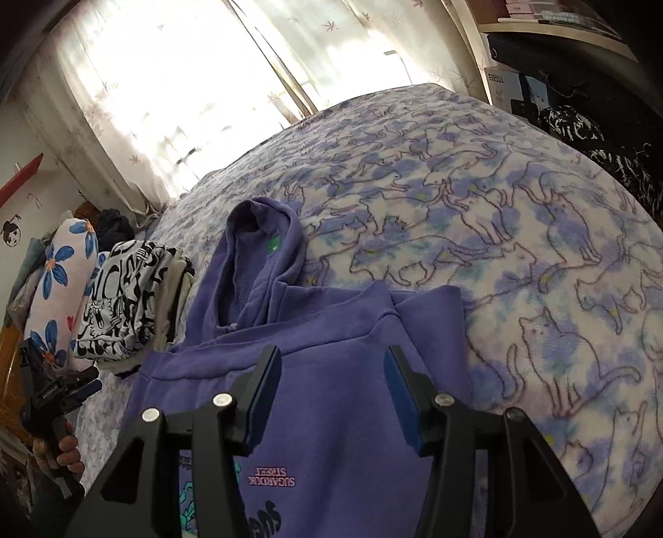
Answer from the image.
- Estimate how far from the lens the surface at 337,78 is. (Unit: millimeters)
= 858
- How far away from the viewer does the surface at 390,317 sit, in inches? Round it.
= 9
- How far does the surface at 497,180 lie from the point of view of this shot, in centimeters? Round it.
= 29
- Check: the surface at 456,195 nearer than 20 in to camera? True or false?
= true
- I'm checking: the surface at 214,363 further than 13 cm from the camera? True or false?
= true
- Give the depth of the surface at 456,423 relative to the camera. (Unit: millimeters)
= 61
